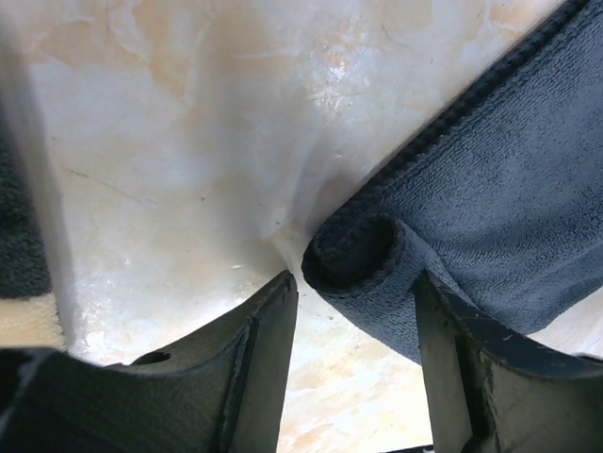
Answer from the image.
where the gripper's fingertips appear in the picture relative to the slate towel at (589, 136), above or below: Below.
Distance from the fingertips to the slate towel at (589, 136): 4.1 inches.
